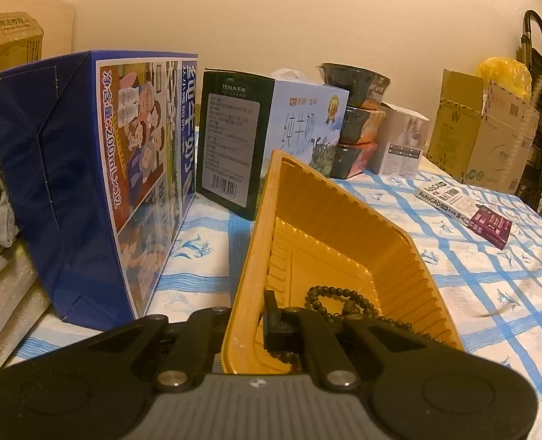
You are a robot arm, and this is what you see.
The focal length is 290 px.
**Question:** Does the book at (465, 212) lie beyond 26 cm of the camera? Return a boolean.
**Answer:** true

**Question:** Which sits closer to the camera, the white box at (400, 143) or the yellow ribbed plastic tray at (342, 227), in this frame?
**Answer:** the yellow ribbed plastic tray

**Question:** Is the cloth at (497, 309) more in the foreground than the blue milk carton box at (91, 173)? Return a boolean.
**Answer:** false

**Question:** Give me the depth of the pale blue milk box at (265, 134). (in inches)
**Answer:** 13.9 in

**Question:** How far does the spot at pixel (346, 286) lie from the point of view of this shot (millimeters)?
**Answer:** 293 mm

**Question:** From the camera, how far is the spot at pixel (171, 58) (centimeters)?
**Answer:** 23.3 cm

